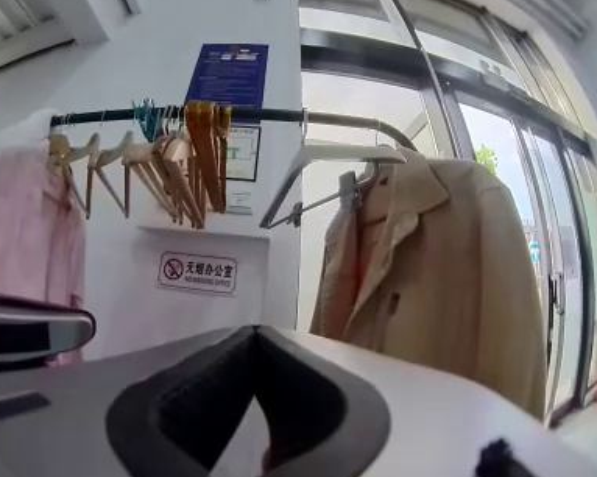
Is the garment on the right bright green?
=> No, it's beige.
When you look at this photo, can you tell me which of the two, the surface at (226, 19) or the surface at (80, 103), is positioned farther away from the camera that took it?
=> surface at (226, 19)
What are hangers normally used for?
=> They are used to hang up clothes.
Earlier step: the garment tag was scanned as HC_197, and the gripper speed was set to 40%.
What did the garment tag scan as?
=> The garment tag was scanned as HC_197.
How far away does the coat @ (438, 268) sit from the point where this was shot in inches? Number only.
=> 11.3
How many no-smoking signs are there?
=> Just one.
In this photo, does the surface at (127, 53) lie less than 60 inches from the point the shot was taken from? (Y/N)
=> Y
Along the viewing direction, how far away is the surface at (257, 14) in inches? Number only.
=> 35.1
